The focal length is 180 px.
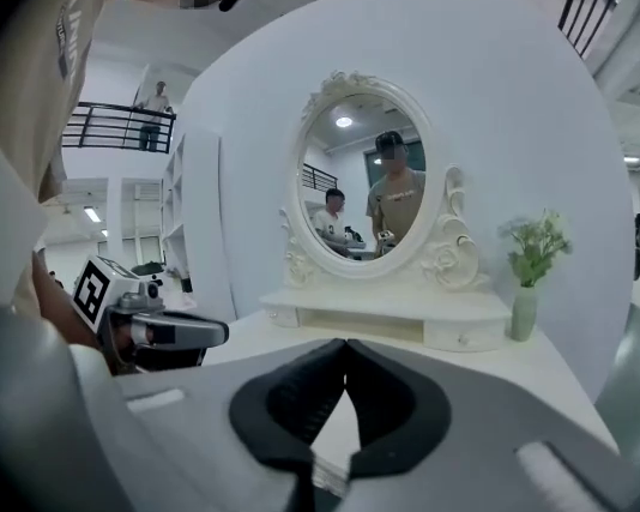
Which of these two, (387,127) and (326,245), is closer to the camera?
(387,127)

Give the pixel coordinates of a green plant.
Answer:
[526,272]

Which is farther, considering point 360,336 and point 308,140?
point 308,140

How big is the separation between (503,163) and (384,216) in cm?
36.8

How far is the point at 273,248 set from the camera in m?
0.846

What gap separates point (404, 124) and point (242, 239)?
95.6 centimetres

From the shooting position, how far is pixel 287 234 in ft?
2.460

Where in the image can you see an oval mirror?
(375,176)

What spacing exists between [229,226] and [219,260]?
243 millimetres

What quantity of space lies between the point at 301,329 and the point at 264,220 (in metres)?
0.550

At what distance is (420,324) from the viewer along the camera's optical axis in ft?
1.462

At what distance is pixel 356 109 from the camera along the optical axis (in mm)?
513

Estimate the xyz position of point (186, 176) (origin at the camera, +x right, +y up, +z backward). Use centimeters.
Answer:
(-86.0, 48.5, -98.4)

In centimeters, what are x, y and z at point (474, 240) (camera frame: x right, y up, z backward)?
(38.2, 3.7, -35.4)

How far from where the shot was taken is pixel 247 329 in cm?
62.6

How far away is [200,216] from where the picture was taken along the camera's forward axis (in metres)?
1.069

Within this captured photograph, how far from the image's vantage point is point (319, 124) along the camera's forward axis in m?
0.604

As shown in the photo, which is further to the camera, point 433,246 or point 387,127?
point 387,127

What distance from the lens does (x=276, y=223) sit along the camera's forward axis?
0.816 m
